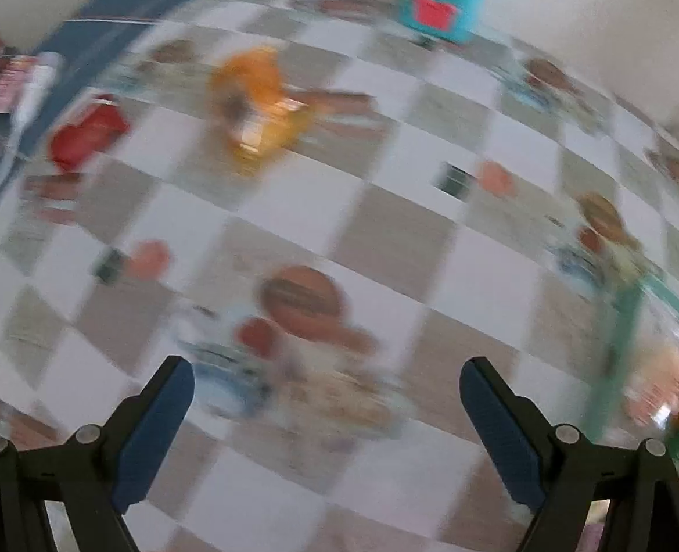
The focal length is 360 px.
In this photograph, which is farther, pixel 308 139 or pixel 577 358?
pixel 308 139

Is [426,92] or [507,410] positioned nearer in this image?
[507,410]

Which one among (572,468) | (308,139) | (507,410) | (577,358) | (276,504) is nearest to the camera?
(572,468)

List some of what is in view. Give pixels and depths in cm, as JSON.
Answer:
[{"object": "orange snack packet", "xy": [256, 107], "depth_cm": 19.4}, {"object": "checkered tablecloth", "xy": [268, 223], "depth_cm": 21.8}, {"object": "red packet", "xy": [87, 137], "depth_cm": 21.9}]

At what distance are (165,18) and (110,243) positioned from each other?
1.011ft

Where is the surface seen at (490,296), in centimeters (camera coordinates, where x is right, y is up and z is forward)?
(9.2, -1.3, 20.5)

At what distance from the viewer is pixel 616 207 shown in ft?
0.759

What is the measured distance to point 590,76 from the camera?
28.6 centimetres

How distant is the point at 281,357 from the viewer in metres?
0.190

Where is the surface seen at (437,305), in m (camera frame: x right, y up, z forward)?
(0.057, -0.017, 0.203)

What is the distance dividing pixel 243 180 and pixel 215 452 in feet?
0.563

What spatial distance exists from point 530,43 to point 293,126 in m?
0.314

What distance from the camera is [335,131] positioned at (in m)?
0.244

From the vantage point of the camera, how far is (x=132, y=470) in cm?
6.3

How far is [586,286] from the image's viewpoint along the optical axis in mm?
208

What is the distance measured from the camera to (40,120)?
25.6cm

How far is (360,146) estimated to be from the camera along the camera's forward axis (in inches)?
9.44

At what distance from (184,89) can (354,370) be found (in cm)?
26.8
